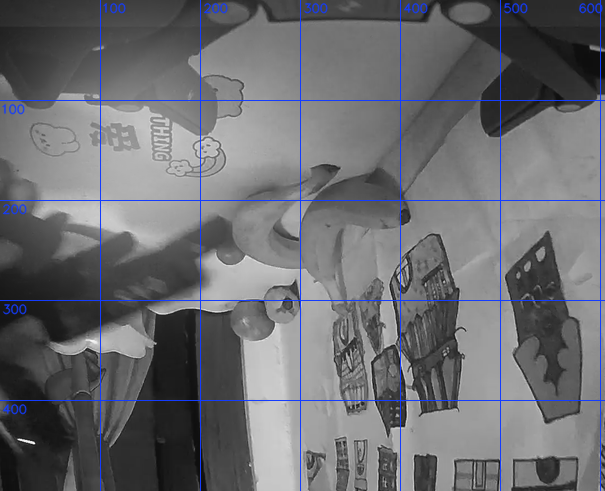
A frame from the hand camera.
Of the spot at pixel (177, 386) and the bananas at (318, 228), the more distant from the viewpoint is the spot at pixel (177, 386).
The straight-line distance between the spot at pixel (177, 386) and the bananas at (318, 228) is 66.0 centimeters.
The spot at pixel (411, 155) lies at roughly 26.8 centimeters from the camera.
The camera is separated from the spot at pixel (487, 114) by 12.5 centimeters.
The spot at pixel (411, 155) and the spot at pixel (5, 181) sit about 25.6 centimeters from each other.
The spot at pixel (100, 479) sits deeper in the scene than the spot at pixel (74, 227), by 42.8 centimeters.
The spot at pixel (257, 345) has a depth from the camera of 67.6 centimeters.
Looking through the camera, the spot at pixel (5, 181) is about 18.4 centimeters away.
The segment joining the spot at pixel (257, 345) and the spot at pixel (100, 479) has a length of 60.6 centimeters.
